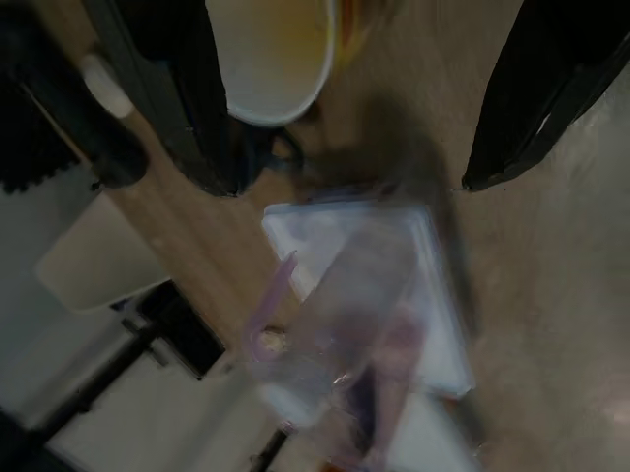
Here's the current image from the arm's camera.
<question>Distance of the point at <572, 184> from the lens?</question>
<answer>20.4cm</answer>
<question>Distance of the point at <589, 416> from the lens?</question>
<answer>29.3cm</answer>
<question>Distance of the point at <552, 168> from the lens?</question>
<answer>20.5cm</answer>
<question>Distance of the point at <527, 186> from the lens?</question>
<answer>22.0cm</answer>
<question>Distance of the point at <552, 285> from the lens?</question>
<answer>24.9cm</answer>
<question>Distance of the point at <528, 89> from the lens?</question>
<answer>7.7cm</answer>
